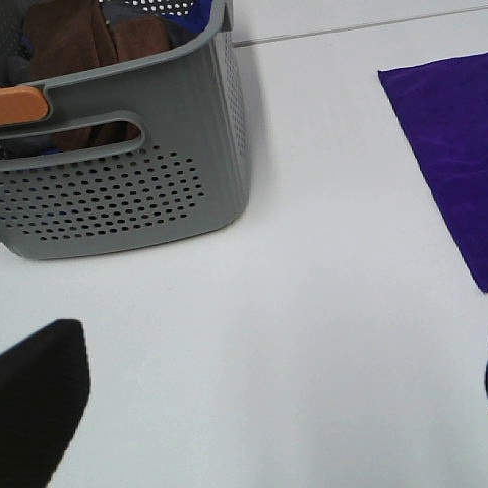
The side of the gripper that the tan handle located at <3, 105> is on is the left.
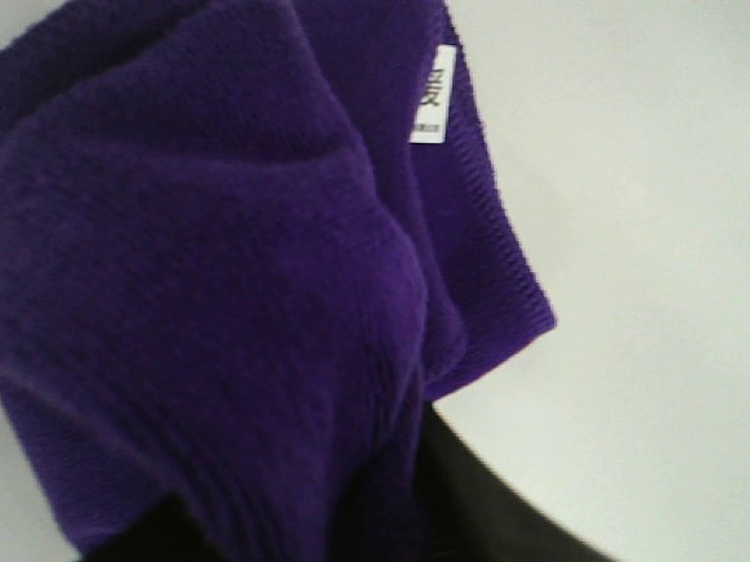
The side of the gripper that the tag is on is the right.
